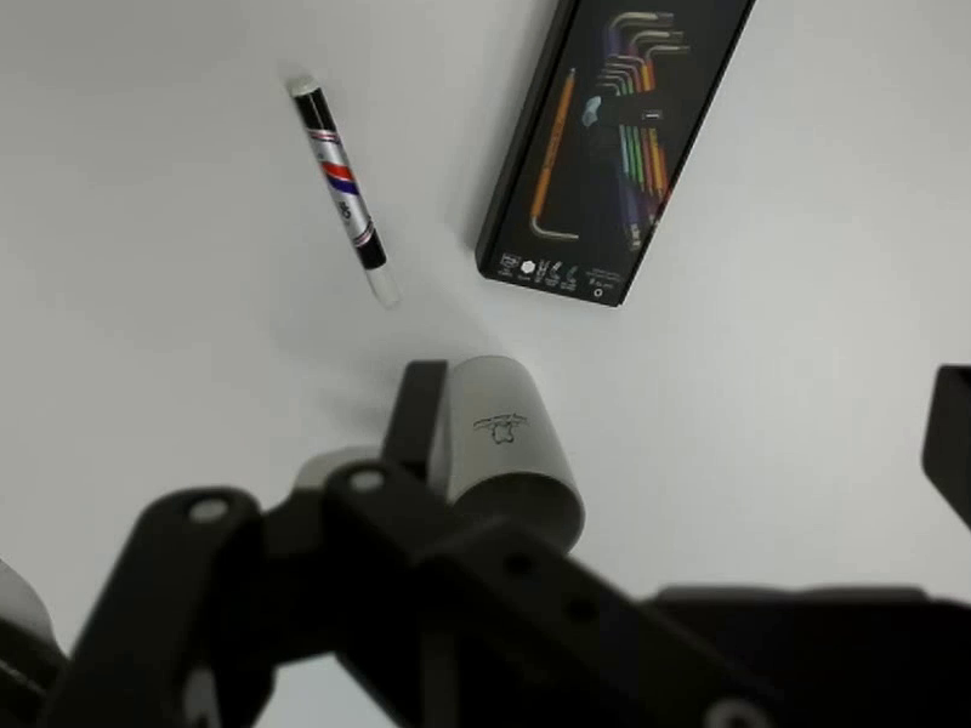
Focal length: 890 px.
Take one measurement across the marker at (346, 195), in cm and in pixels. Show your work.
Real span ≈ 15.2 cm
Opposite edges: (300, 78), (390, 307)
Span in the image = √((390 - 300)² + (307 - 78)²) = 246 px
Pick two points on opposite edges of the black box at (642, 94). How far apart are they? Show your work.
Real span ≈ 9.7 cm
Opposite edges: (541, 58), (702, 116)
Span in the image = √((702 - 541)² + (116 - 58)²) = 171 px
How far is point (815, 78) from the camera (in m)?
0.539
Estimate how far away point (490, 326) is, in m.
0.592
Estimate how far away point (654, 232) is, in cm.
53.9
